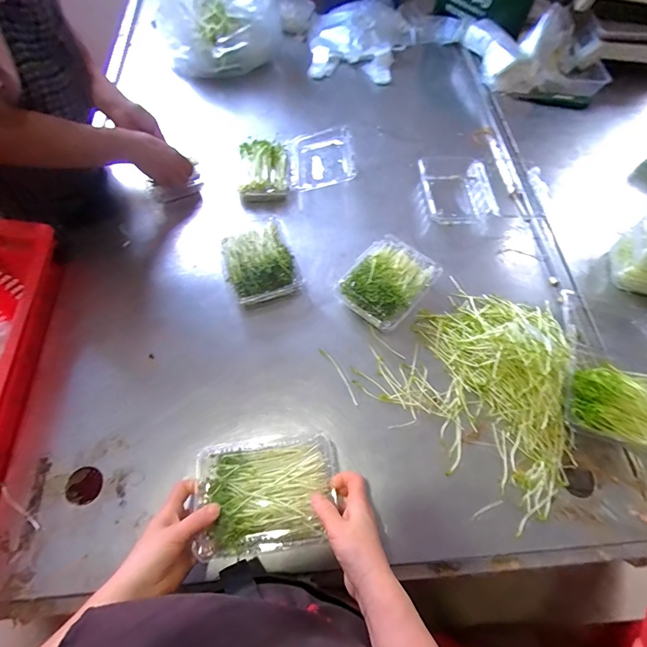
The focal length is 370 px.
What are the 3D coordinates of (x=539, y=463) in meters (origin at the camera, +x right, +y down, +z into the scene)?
(0.328, 0.213, 0.559)

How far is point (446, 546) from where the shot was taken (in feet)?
1.672

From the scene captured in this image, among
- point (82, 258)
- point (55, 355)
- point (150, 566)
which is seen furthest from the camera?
point (82, 258)

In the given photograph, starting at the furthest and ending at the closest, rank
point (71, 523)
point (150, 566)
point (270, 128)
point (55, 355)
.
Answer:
point (270, 128)
point (55, 355)
point (71, 523)
point (150, 566)

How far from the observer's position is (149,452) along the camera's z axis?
1.833ft

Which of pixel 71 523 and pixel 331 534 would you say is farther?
pixel 71 523

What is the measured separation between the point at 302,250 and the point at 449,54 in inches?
32.10

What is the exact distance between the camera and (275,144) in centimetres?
79.3

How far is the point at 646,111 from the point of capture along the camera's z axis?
100.2cm

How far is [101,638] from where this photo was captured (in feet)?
0.752

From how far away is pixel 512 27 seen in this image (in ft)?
3.345

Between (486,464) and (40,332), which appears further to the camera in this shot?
(40,332)

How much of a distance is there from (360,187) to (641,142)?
0.774 metres

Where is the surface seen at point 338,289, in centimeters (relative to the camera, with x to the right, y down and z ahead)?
(2.7, -6.0, 64.9)

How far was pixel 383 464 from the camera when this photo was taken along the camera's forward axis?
553 millimetres

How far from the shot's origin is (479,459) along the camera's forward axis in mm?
562

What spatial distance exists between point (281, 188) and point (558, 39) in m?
0.817

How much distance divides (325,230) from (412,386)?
366 mm

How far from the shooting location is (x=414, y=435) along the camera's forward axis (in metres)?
0.573

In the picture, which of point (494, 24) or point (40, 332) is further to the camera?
point (494, 24)

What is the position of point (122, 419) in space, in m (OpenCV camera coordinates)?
(-0.318, 0.151, 0.581)

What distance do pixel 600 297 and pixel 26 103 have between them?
1064 millimetres

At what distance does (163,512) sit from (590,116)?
4.347 ft
